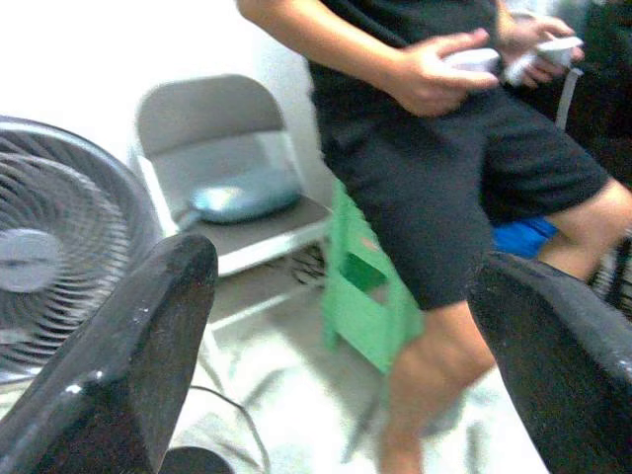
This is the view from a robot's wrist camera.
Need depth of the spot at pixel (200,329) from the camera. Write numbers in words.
nine centimetres
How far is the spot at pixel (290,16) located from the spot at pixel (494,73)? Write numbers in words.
thirty centimetres
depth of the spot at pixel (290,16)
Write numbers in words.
fifty-nine centimetres
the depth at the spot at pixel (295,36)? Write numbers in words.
sixty centimetres
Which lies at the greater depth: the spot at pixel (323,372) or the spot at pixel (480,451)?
the spot at pixel (323,372)
